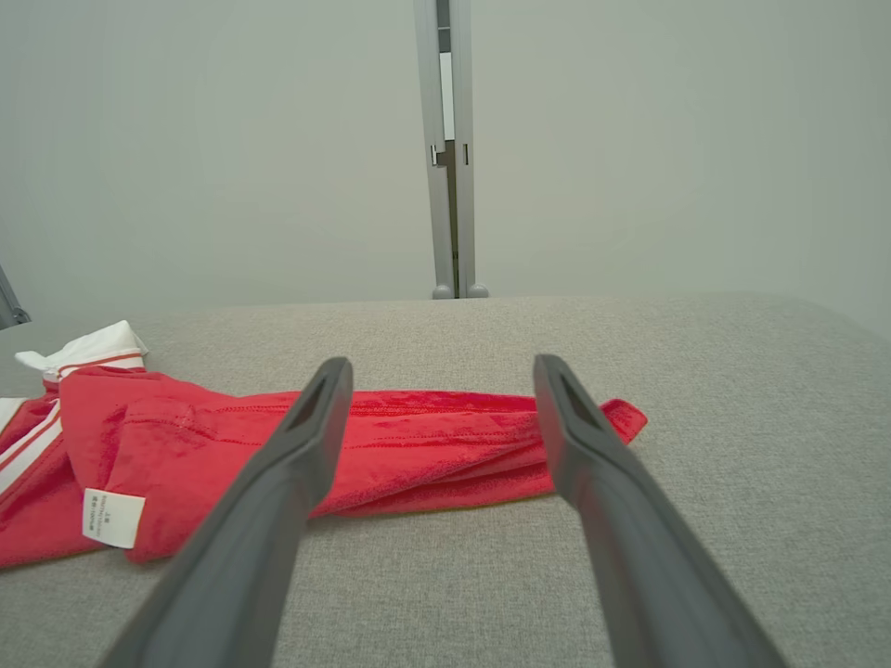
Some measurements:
Could you tell me the width of the white label?
0.030 m
What distance separates the garment @ <127, 432> from the camera?
0.267 m
